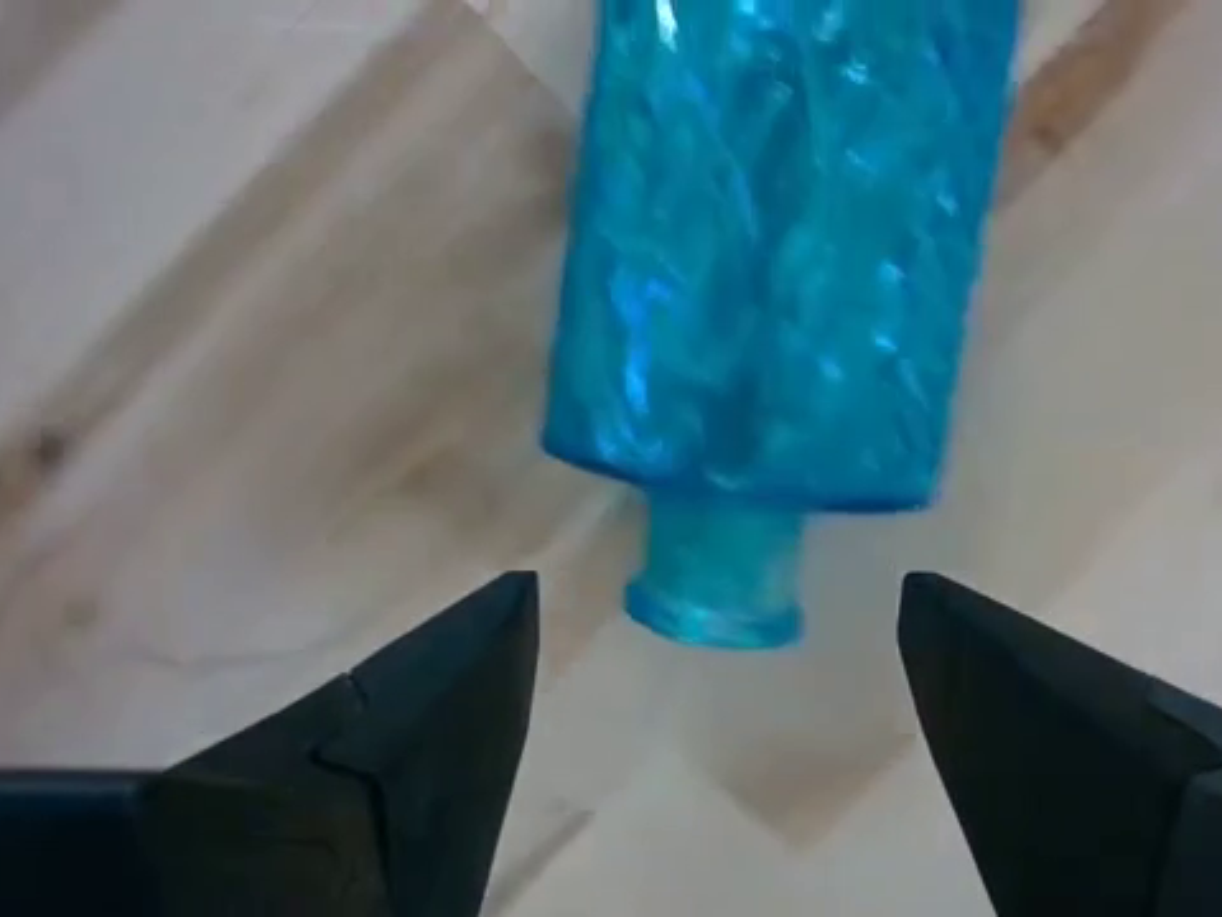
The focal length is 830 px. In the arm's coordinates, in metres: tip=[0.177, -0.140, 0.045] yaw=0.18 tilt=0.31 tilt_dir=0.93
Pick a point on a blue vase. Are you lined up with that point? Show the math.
Blue vase: at (795, 115)
Where the gripper would land: (698, 576)
Offset right in the image ≈ 0.010 m
Offset up in the image ≈ 0.065 m
Image right, in the arm's axes = (cos(yaw), sin(yaw)) = (cos(0.18), sin(0.18)) = (0.984, 0.179)
Image up, in the arm's axes = (-sin(yaw), cos(yaw)) = (-0.179, 0.984)
Move = offset right × image right + offset up × image up = 0.010 × (0.984, 0.179) + 0.065 × (-0.179, 0.984) = (-0.002, 0.066) m
New position = tip + move = (0.177, -0.140) + (-0.002, 0.066) = (0.175, -0.074) m
Distance to move = √((-0.002)² + 0.066²) = 0.066 m
Lined up (within 0.02 m)? 0.066 ≥ 0.02, so no
